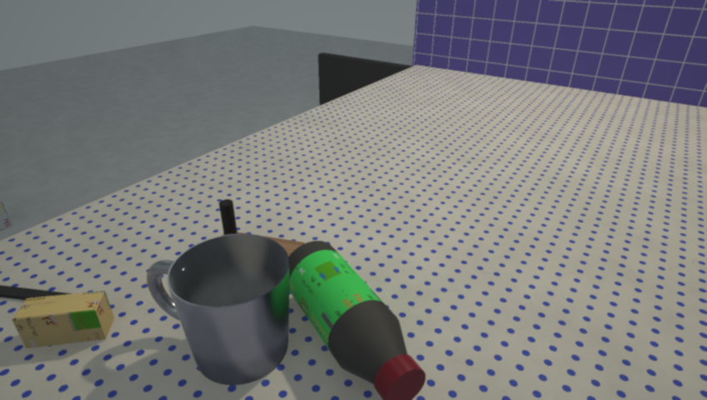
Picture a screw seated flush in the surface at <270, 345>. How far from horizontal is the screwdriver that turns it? 5°.
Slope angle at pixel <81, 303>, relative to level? 0°.
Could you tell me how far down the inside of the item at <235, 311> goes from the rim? 6.8 cm.
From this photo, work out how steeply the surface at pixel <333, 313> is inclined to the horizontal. 43°.
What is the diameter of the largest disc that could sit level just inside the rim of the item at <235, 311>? 7.6 cm.
